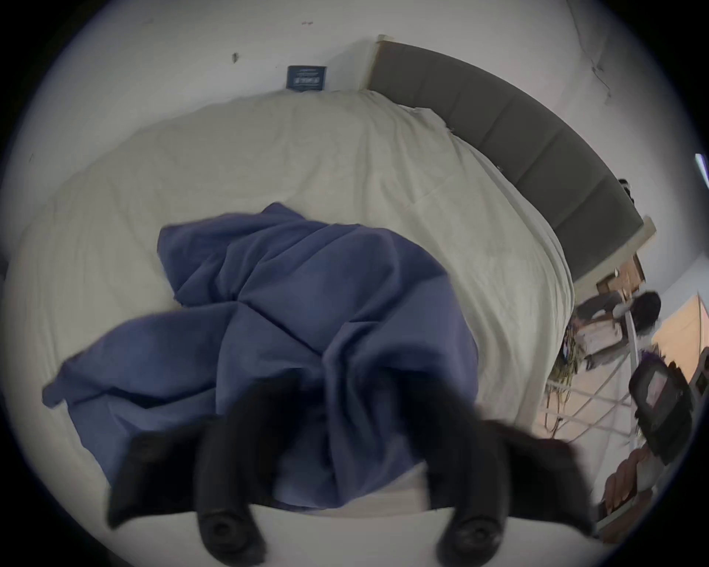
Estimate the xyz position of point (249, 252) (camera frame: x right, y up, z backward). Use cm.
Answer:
(-9.3, 2.8, -16.8)

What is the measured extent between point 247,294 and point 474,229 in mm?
353

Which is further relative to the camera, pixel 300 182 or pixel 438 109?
pixel 438 109

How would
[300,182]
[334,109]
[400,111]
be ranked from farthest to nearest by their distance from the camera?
1. [400,111]
2. [334,109]
3. [300,182]

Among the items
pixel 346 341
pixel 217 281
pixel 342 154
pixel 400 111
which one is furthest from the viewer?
pixel 400 111

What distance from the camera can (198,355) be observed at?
0.418 feet

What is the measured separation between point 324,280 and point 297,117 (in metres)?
0.472

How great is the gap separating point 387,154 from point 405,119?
0.960 ft

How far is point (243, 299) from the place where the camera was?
0.495ft

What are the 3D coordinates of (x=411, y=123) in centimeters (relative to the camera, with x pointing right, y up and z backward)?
(16.2, 46.2, -47.1)

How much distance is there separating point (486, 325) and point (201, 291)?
1.060ft

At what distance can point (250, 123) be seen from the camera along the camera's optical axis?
34.2 centimetres

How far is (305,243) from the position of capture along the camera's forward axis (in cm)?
18.1

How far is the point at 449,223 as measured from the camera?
0.306 m

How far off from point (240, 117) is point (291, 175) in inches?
12.98

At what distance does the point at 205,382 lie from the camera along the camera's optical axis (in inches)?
4.89

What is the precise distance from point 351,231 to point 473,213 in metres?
0.287

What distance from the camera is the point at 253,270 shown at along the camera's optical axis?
0.162 m

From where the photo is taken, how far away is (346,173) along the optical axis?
0.296 meters

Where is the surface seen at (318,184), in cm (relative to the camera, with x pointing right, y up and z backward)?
(-5.1, 14.1, -27.1)

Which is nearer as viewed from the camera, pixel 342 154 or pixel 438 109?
pixel 342 154

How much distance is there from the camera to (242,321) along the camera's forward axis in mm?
135
